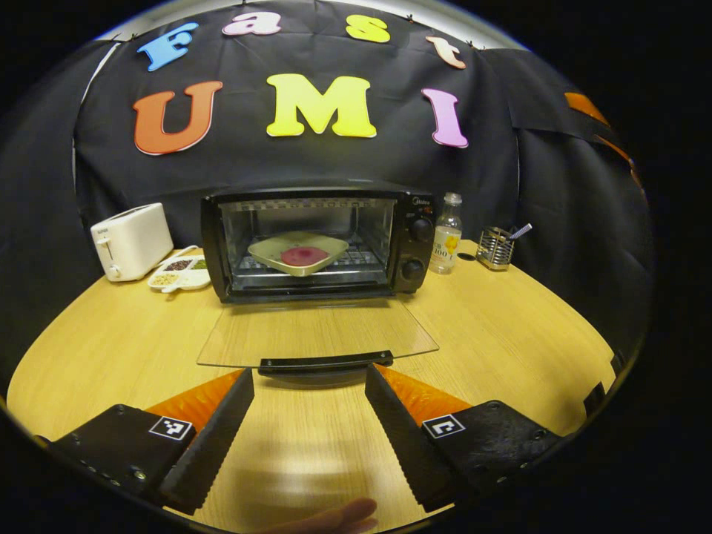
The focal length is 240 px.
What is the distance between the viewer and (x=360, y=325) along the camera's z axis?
1.017 feet

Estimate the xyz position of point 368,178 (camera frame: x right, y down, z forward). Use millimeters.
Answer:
(47, -293, 653)

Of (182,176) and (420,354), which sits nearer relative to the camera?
(420,354)

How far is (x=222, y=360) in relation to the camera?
0.223 metres

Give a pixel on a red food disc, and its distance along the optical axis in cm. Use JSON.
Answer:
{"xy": [304, 256], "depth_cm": 36.0}

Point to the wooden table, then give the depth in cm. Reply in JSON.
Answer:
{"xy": [506, 334], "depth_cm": 29.6}

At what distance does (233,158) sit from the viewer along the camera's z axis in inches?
20.48

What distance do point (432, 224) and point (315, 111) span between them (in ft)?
1.741

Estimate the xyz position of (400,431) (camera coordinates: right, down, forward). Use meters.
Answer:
(0.025, 0.080, 0.079)

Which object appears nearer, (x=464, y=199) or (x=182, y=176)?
(x=182, y=176)

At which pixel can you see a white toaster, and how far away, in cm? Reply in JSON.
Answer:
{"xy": [130, 239], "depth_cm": 30.9}

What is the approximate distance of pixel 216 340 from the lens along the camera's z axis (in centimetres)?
25.2

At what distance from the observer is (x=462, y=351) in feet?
0.870

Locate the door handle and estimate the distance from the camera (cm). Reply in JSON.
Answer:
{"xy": [325, 363], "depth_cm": 20.6}

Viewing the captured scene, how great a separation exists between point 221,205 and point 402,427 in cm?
30.2

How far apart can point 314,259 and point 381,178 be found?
44.4 cm

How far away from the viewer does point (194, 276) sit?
0.371 meters

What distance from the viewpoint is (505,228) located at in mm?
788

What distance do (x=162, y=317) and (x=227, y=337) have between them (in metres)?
0.132

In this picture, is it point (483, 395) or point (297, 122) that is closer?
point (483, 395)

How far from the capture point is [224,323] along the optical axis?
28.3 cm

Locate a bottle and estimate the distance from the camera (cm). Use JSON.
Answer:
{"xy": [447, 236], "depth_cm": 43.0}

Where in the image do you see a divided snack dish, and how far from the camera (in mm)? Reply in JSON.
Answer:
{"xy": [179, 271], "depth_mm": 375}
